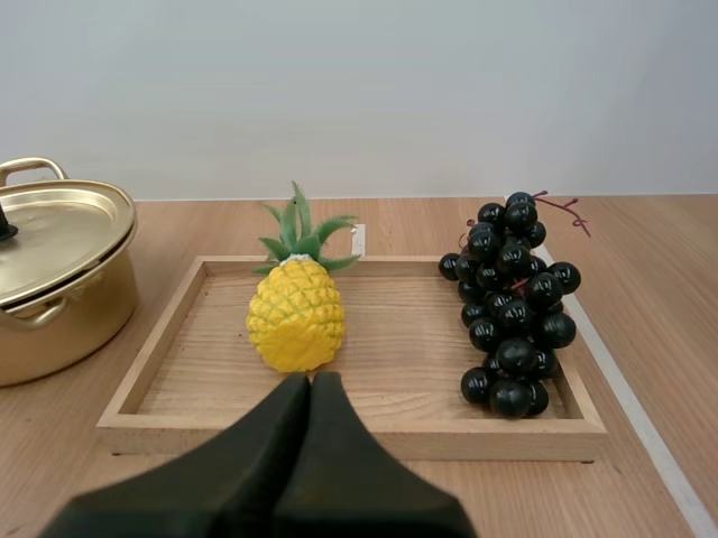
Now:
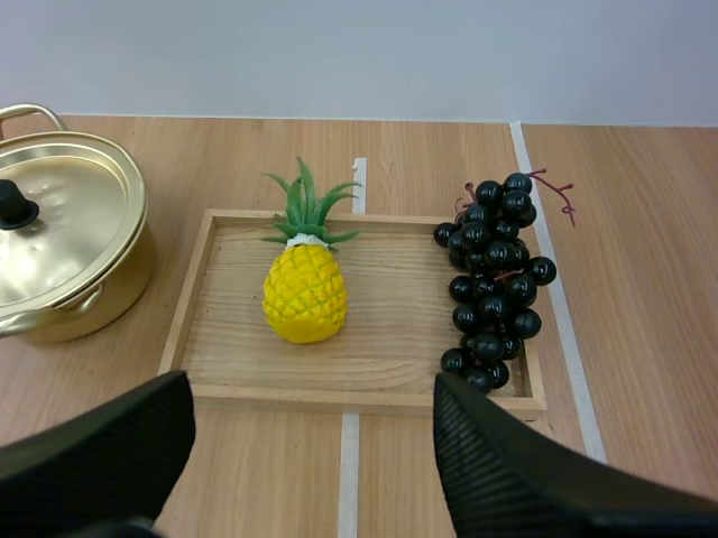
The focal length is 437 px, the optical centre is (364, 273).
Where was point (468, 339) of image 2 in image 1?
[491, 360]
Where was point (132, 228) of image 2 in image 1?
[111, 244]
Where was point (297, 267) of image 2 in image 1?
[288, 273]
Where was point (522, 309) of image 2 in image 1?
[549, 312]
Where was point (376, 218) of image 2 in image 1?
[376, 258]
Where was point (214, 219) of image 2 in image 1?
[204, 264]
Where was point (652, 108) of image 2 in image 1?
[638, 176]
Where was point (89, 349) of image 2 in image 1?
[33, 395]
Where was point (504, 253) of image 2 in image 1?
[518, 254]
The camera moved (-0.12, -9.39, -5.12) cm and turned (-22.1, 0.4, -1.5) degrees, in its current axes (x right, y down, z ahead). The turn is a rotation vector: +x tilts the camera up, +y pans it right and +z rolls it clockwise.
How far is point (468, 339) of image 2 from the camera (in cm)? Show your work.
Match in image 1: (491, 360)
Lens distortion: small
Corrected for the turn = (491, 360) rotated by (22.1, -0.4, 1.5) degrees = (487, 193)
Parallax in y = 193 - 339 = -146 px
Pixels from centre = 193 - 273 = -80 px
Depth = (focal length * move down - pixels from centre * move ahead) / parallax = (437 * (-9.39) - (-80) * (-5.12)) / (-146) = (-4103.43 - 409.6) / (-146) = -4513.03 / (-146) = 30.9 cm
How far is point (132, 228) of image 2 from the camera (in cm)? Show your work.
Match in image 1: (111, 244)
Lens distortion: small
Corrected for the turn = (111, 244) rotated by (22.1, -0.4, 1.5) degrees = (81, 52)
Parallax in y = 52 - 228 = -176 px
Pixels from centre = 52 - 273 = -221 px
Depth = (focal length * move down - pixels from centre * move ahead) / parallax = (437 * (-9.39) - (-221) * (-5.12)) / (-176) = (-4103.43 - 1131.52) / (-176) = -5234.95 / (-176) = 29.7 cm
